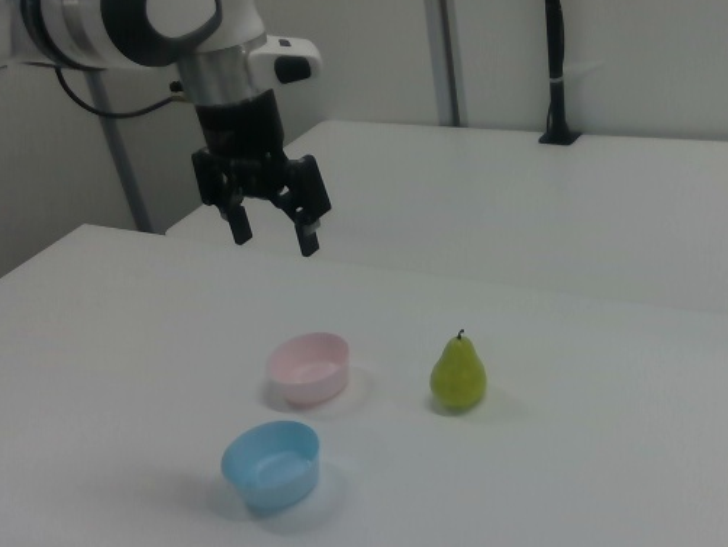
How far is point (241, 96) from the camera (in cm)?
79.8
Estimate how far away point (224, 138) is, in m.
0.823
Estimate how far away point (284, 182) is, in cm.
87.3
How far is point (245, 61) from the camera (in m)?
0.787
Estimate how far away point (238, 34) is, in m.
0.776
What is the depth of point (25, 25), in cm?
71.9
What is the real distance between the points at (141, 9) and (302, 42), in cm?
18.7
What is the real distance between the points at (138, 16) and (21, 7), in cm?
11.6
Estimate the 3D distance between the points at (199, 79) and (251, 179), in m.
0.111
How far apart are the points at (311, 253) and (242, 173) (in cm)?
10.3
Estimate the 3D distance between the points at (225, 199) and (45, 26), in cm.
24.3
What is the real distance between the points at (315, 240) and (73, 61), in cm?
27.5
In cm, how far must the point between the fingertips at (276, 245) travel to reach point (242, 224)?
4.7
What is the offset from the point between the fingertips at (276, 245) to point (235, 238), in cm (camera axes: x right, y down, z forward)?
-4.5, -0.9, 1.1
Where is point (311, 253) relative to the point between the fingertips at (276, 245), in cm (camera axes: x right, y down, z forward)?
4.0, 1.0, -2.8
